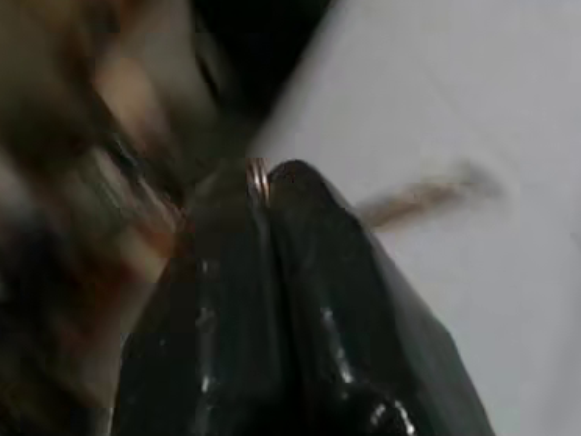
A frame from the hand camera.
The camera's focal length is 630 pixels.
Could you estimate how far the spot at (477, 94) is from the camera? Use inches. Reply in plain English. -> The spot at (477, 94) lies at roughly 11.8in from the camera.
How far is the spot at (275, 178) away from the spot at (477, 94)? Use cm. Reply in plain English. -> The distance from the spot at (275, 178) to the spot at (477, 94) is 23.1cm.
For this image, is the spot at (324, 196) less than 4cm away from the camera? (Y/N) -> N.
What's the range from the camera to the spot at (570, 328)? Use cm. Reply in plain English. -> From where the picture was taken, the spot at (570, 328) is about 18.8cm away.
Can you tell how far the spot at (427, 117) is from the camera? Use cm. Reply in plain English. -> The camera sees the spot at (427, 117) at a depth of 32.0cm.
